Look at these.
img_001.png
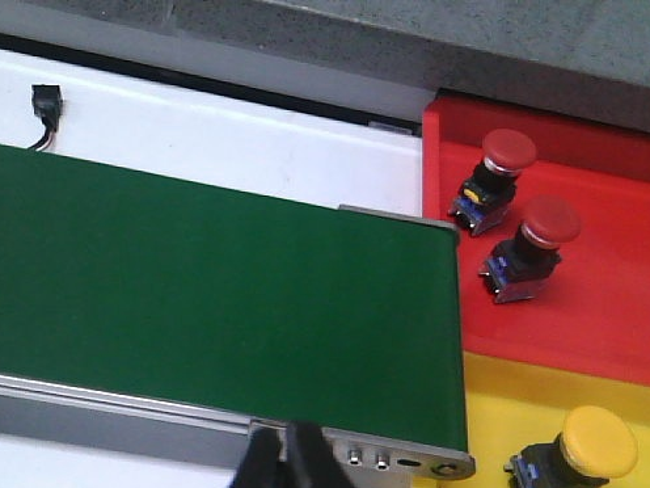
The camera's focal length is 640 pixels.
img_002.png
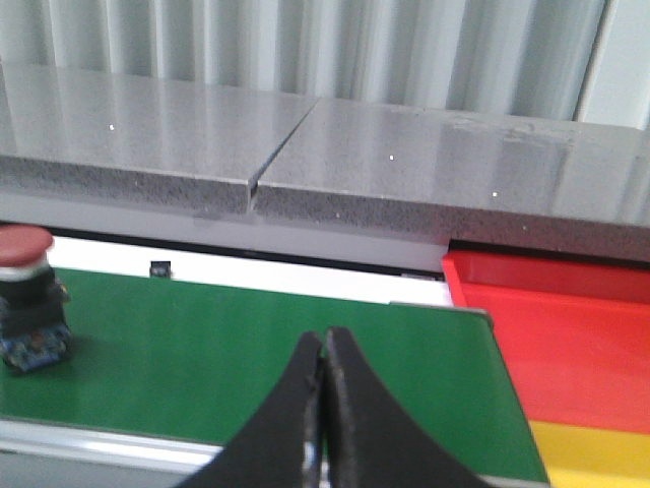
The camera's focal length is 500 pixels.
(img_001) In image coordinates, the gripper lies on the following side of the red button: left.
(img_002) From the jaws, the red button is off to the left as seen in the photo.
